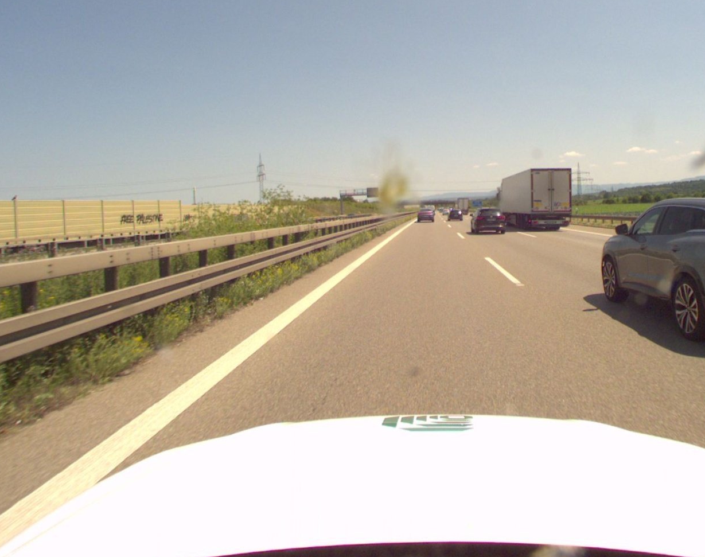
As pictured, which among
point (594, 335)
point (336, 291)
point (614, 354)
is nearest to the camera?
point (614, 354)

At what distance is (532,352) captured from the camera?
5796mm

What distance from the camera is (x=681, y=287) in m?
6.18

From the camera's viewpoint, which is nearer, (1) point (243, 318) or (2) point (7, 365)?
(2) point (7, 365)

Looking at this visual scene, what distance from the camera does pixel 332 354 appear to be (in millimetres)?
6160

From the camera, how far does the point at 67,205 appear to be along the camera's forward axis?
46.1m

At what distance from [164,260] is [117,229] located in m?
48.4

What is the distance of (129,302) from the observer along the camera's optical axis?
6567 mm

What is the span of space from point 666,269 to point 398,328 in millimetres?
3436

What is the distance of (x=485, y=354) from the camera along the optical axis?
5876 mm

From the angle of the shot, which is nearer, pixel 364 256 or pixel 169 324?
pixel 169 324

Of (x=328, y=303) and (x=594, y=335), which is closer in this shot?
(x=594, y=335)

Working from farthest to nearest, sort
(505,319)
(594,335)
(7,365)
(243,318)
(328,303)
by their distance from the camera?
1. (328,303)
2. (243,318)
3. (505,319)
4. (594,335)
5. (7,365)

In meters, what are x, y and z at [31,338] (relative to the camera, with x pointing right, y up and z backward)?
(-2.59, -0.45, -5.06)

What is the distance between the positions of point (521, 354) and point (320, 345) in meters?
2.27

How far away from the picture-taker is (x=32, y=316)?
5.44m

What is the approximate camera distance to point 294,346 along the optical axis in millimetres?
6604

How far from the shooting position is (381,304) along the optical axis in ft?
30.2

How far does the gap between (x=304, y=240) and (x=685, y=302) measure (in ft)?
38.1

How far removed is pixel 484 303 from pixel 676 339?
3.24 metres

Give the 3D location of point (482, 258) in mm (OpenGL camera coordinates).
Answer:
(3987, 576, -16515)

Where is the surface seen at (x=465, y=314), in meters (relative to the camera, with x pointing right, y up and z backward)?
(1.67, -0.50, -8.00)

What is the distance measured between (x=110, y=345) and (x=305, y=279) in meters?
6.97
